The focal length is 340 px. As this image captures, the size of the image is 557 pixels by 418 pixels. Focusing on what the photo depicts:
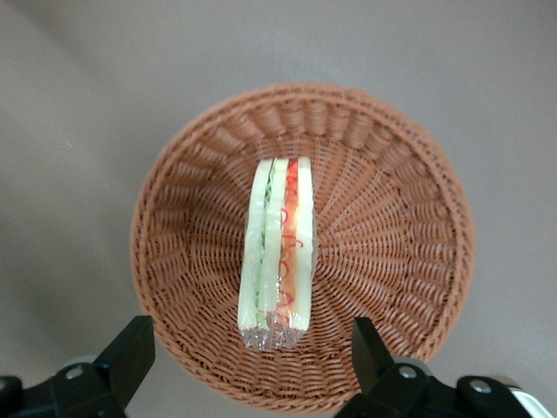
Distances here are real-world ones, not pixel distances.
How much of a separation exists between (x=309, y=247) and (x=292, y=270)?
0.022 m

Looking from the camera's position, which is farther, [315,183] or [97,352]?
[97,352]

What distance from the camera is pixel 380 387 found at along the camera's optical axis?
97 mm

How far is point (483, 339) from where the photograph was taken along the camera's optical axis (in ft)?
1.163

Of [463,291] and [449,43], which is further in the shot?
[449,43]

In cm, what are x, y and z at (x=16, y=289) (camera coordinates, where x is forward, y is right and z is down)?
(35.4, -27.8, 8.0)

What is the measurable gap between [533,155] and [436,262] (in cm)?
14.7

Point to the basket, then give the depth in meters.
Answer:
(383, 236), 0.319 meters

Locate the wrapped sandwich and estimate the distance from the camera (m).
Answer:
[278,252], 0.238 m

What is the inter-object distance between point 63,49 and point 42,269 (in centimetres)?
22.1

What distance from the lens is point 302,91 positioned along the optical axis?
0.266 meters

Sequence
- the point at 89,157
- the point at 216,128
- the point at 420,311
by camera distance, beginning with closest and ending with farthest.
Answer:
the point at 216,128, the point at 420,311, the point at 89,157

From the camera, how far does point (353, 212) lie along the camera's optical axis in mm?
316

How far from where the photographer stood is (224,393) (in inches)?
12.22

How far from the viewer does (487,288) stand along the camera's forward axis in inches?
13.62

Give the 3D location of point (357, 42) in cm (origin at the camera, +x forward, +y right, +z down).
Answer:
(31.2, 7.1, -15.9)

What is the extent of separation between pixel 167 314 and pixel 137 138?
172 mm

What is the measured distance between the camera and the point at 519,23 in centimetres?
30.7

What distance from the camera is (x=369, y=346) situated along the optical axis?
120 mm
